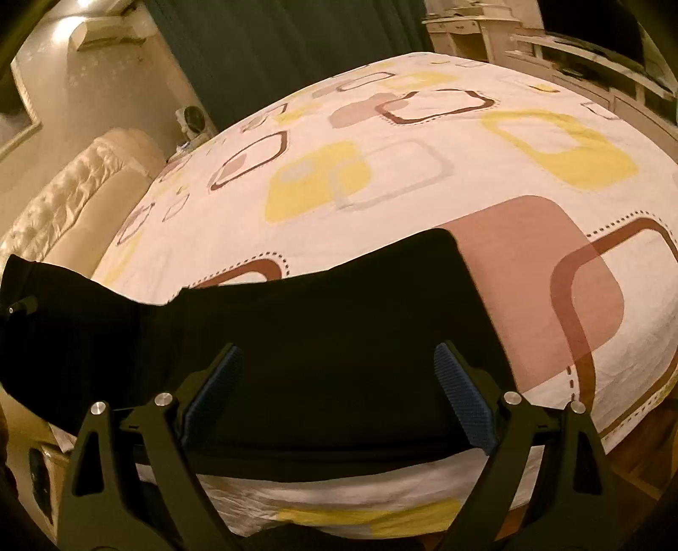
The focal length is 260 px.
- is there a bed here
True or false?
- True
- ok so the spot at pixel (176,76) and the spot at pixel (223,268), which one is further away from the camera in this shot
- The spot at pixel (176,76)
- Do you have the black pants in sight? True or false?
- True
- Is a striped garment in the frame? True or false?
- False
